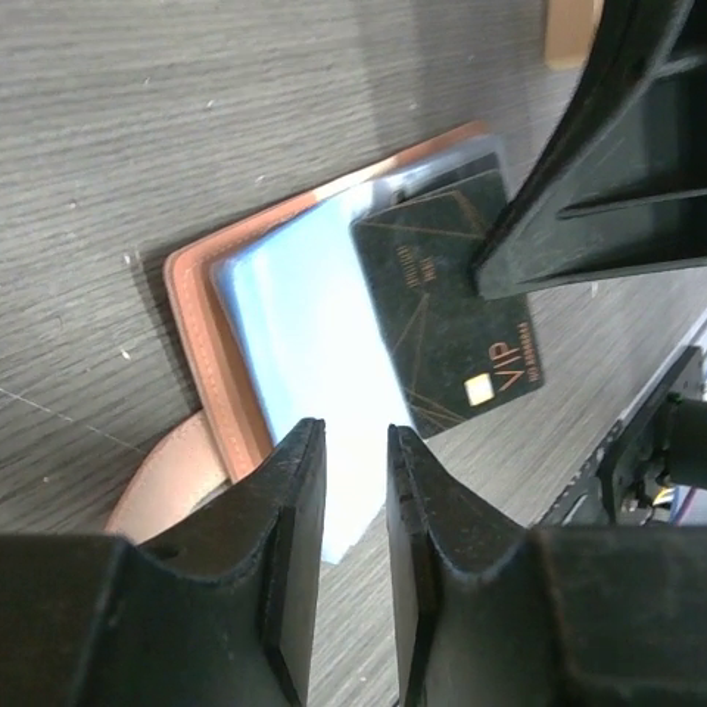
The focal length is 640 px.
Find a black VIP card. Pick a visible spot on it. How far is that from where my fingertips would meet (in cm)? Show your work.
Where the fingertips would meet: at (352, 434), depth ≈ 14.9 cm
Black VIP card: at (461, 339), depth ≈ 22.2 cm
Ahead = object depth - fingertip depth = 22.2 - 14.9 = 7.3 cm
Right of the fingertips ≈ 3.7 cm
Down from the fingertips ≈ -2.4 cm
Total distance = √(ahead² + right² + down²) = √(7.3² + 3.7² + (-2.4)²) = 8.5 cm
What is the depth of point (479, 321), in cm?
22.4
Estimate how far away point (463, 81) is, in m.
0.25
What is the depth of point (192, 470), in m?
0.17
